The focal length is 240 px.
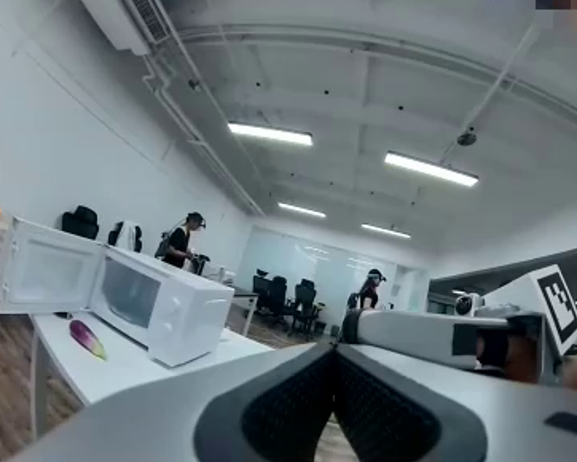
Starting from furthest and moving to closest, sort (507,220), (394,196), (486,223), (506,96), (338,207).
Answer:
(338,207) → (394,196) → (486,223) → (507,220) → (506,96)

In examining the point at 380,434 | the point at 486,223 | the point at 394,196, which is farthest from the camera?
the point at 394,196

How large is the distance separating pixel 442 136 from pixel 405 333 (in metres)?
3.714

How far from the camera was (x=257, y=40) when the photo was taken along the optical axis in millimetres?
2317

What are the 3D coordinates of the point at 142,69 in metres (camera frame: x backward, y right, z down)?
(-2.781, -2.062, -2.166)

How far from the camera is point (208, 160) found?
14.648 ft

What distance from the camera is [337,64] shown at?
2506mm

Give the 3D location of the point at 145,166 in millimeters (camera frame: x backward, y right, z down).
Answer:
(-3498, -2209, -976)

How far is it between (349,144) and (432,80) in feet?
6.184

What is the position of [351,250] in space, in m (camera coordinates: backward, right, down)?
(-5.599, 1.495, 0.481)

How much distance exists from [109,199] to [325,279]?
4461 mm

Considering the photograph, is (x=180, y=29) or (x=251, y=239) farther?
(x=251, y=239)

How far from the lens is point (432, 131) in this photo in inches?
110.73

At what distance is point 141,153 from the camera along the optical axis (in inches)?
131.72

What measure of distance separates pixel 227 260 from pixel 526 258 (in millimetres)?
6126

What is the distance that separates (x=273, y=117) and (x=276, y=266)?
3413mm

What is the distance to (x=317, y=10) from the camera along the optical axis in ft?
5.861

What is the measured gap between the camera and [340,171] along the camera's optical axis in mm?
4980

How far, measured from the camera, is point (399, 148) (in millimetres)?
3550

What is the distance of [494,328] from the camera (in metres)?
0.106

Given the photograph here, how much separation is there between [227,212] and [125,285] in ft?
16.835

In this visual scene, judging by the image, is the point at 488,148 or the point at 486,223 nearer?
the point at 488,148

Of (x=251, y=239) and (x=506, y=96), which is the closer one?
(x=506, y=96)
